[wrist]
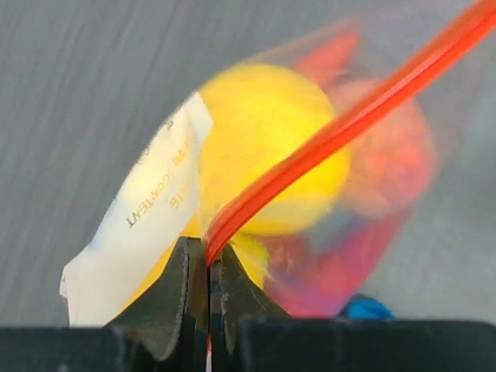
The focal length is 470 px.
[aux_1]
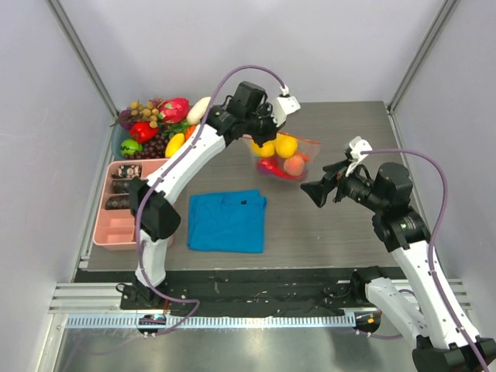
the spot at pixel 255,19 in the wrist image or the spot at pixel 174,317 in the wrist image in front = the spot at pixel 174,317 in the wrist image
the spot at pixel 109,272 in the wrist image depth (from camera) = 17.4 cm
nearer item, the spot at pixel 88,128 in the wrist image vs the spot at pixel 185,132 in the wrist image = the spot at pixel 185,132 in the wrist image
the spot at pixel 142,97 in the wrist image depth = 40.1 cm
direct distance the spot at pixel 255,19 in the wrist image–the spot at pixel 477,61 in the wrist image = 18.0 cm
